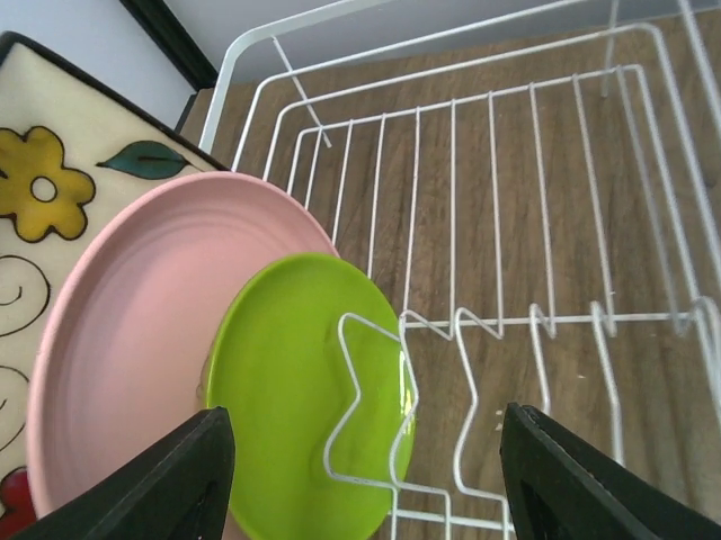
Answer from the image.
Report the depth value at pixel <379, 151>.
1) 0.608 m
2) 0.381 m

2

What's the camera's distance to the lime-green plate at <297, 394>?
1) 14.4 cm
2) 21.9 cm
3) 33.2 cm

2

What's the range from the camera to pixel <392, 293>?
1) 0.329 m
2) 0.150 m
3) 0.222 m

1

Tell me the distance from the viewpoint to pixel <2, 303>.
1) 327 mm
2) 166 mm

2

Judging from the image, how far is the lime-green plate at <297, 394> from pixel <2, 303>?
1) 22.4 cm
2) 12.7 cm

2

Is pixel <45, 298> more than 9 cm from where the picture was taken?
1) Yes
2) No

1

